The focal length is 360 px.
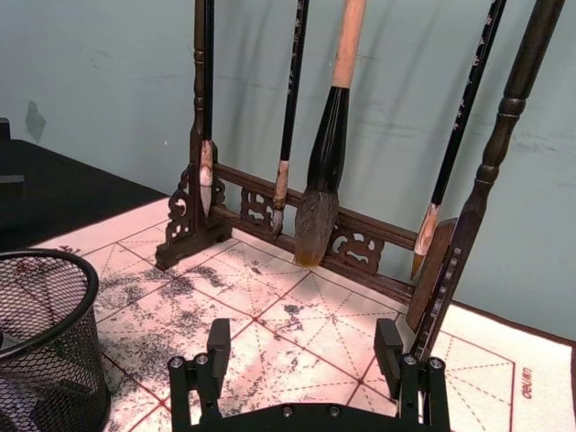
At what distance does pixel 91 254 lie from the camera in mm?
382

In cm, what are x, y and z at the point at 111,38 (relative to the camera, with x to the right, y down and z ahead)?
(-25.7, -25.8, 51.9)

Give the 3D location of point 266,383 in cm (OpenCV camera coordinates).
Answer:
(-1.6, 12.2, 26.1)

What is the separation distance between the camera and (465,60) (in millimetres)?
318

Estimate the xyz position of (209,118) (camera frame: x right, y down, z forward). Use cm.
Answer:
(-7.3, -9.0, 33.3)

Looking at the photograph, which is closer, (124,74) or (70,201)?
(70,201)

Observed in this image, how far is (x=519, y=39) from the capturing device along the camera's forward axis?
29.6 centimetres

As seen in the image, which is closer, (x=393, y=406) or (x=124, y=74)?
(x=393, y=406)

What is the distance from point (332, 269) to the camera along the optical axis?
12.19 inches

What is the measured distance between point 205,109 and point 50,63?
45.1cm

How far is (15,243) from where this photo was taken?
0.383 metres

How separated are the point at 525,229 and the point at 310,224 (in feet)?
0.691

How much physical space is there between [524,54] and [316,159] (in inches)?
5.30

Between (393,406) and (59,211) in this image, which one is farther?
(59,211)

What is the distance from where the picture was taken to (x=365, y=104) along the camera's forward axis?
0.371m

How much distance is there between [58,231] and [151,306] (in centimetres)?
18.4

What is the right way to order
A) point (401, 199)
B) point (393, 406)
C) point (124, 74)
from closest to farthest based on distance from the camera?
point (393, 406) → point (401, 199) → point (124, 74)

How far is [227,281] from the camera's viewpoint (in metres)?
0.366

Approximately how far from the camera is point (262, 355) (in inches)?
11.19

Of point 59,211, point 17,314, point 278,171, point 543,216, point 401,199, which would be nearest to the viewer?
point 17,314

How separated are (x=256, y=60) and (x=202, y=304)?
0.278 metres

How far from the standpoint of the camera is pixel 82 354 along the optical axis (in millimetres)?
189

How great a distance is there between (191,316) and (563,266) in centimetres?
33.8
